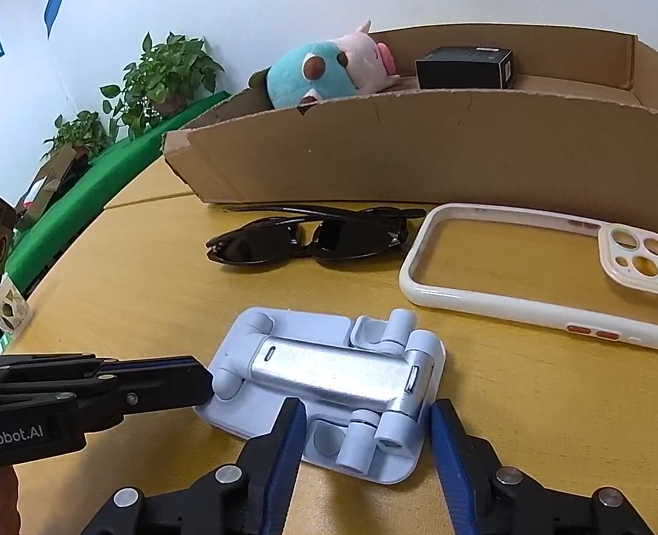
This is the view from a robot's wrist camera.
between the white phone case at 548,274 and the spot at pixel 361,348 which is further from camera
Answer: The white phone case at 548,274
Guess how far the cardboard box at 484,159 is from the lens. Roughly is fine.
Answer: 0.17 meters
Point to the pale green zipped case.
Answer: I don't see the pale green zipped case anywhere in the frame.
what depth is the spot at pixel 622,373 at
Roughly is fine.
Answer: 0.10 meters
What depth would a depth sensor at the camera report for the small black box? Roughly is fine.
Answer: 0.33 meters
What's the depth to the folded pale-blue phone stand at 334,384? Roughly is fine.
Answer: 0.12 meters
